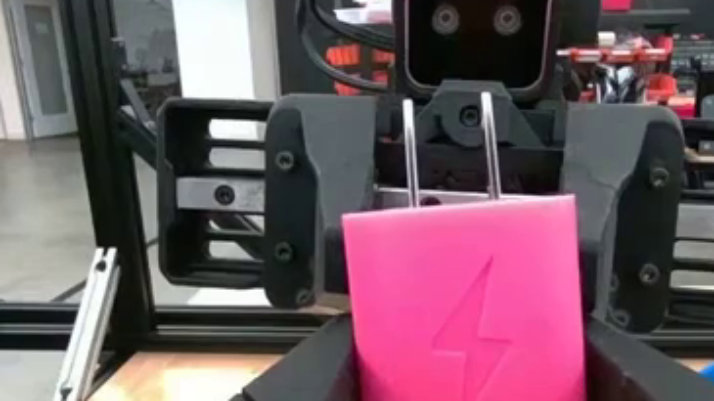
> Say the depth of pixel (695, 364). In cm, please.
53.0cm
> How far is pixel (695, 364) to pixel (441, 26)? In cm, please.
47.6cm
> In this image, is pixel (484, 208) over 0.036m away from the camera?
yep
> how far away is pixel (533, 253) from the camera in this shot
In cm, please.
8.5cm
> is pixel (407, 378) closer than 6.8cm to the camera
nope
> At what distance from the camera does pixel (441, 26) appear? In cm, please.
19.5cm
